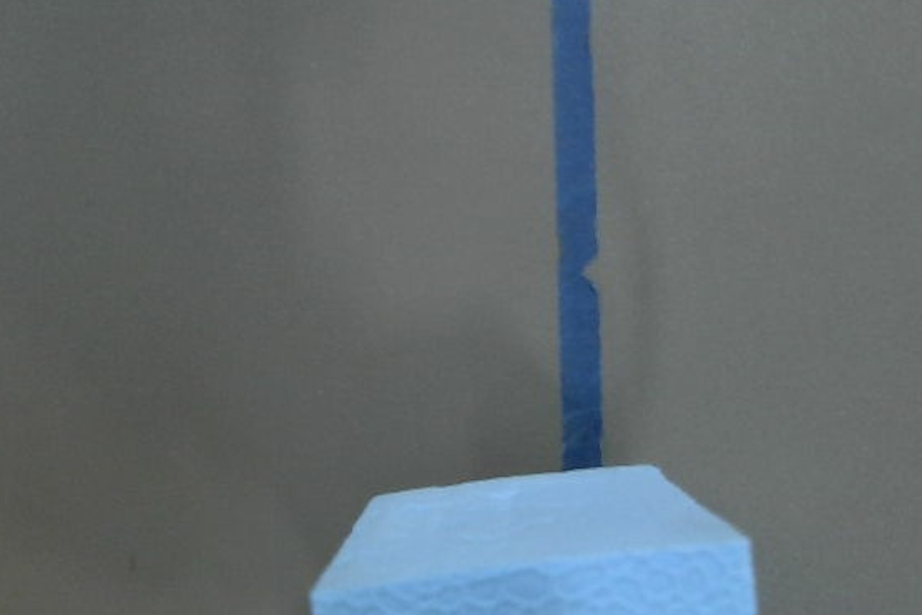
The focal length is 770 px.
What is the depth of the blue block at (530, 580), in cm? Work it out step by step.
Real size ≈ 5.6 cm
Edge pixels: (319, 580), (753, 580)
Size in pixels = 753 - 319 = 434 px
Depth = focal length * real size / size in pixels = 770 * 5.6 / 434 = 9.9 cm
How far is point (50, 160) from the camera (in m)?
0.19
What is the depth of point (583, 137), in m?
0.19
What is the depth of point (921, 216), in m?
0.19
